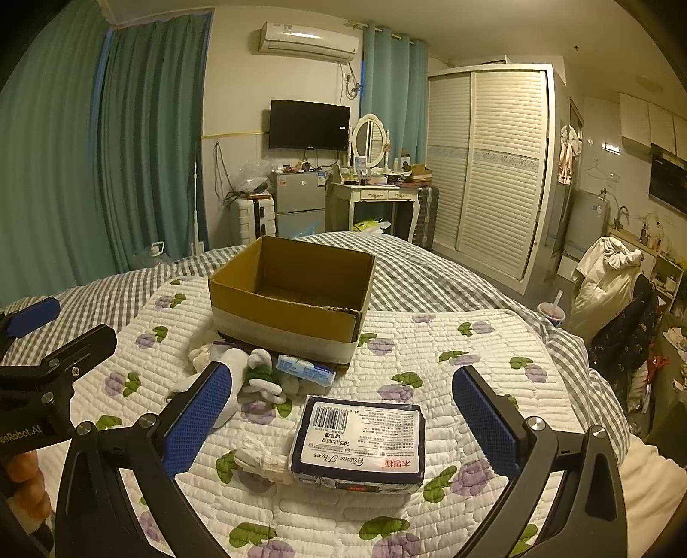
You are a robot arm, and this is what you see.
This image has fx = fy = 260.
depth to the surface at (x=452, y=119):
212 centimeters
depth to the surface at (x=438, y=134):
234 centimeters
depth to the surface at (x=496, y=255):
212 centimeters
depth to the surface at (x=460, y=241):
246 centimeters
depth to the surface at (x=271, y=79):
164 centimeters
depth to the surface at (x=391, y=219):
262 centimeters
